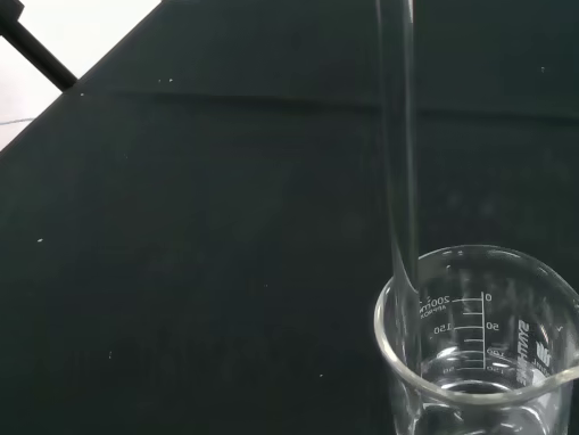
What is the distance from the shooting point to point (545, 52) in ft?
1.691

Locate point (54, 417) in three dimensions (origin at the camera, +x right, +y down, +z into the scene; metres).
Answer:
(-0.119, 0.102, 0.354)

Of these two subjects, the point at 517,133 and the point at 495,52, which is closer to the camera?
the point at 517,133

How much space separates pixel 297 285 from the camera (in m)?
0.389

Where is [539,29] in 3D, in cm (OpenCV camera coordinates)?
(19.2, -14.5, 54.1)

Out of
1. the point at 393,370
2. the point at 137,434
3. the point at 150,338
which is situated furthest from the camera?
the point at 150,338

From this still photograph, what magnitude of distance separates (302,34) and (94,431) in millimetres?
390

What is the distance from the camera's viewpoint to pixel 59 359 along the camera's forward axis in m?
0.382

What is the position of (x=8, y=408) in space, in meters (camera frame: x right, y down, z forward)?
(-0.146, 0.100, 0.364)

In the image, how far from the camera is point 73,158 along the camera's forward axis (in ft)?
1.737

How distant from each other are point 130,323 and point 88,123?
231 millimetres

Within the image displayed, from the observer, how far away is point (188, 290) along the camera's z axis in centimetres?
40.2

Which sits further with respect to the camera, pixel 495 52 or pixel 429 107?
pixel 495 52

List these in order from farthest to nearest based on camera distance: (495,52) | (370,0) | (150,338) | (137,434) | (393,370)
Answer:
(370,0)
(495,52)
(150,338)
(137,434)
(393,370)

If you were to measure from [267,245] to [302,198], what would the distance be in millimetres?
44

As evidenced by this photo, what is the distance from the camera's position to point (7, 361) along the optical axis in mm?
388

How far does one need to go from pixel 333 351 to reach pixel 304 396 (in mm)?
29

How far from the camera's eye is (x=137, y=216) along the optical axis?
0.462 metres

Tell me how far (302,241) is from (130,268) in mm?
107

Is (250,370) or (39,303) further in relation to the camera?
(39,303)

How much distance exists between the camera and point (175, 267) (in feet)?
1.374

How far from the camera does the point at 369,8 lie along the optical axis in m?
0.620

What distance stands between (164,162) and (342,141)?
13.0 centimetres
